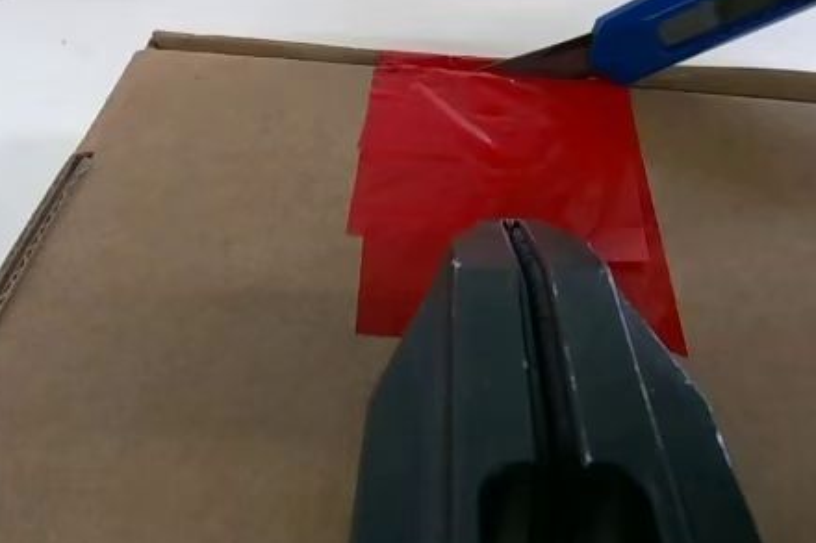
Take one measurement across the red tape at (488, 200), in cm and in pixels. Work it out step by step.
Real size ≈ 4.6 cm
Endpoints: (355, 192), (653, 210)
Size in the image = sqrt((653 - 355)^2 + (210 - 192)^2) = 299 px
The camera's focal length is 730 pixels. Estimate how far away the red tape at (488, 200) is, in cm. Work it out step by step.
Distance = focal length * real size / size in the image = 730 * 4.6 / 299 = 11.2 cm
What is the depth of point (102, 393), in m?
0.089
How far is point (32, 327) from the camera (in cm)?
9.6
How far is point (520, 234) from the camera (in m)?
0.096
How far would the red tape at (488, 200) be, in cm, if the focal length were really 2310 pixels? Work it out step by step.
Distance = focal length * real size / size in the image = 2310 * 4.6 / 299 = 35.5 cm
